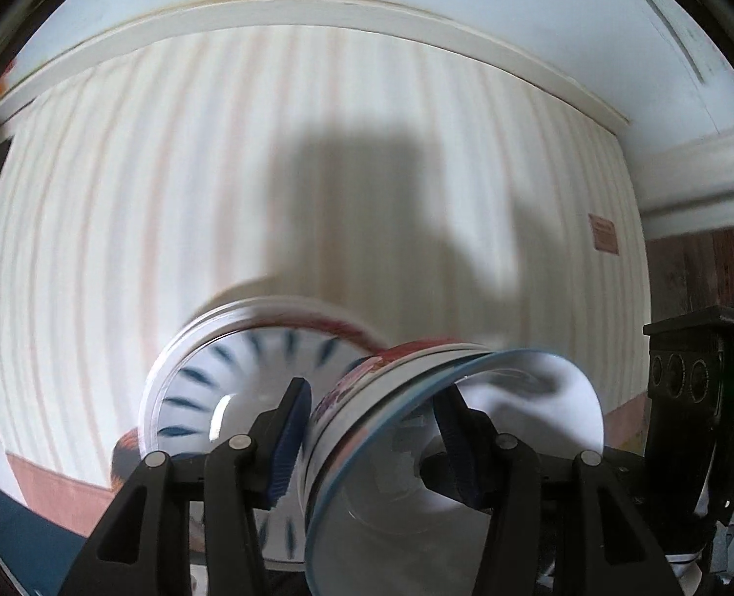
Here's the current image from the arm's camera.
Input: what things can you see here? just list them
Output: dishes, striped cloth, black gripper, small brown patch, white panels
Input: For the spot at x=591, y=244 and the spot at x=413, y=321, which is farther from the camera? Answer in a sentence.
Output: The spot at x=591, y=244 is the farther one.
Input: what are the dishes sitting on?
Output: a striped cloth
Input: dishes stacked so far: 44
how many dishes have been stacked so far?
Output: 44 dishes have been stacked so far.
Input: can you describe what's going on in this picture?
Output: a black two-fingered gripper is reaching in from the bottom, around the edge of some tilted, nested dishes with a blue rim on the front one. next to them is a white dish with dark blue petal-like marks. it all sits over a pale cloth with reddish stripes, and a shadow falls across the middle.
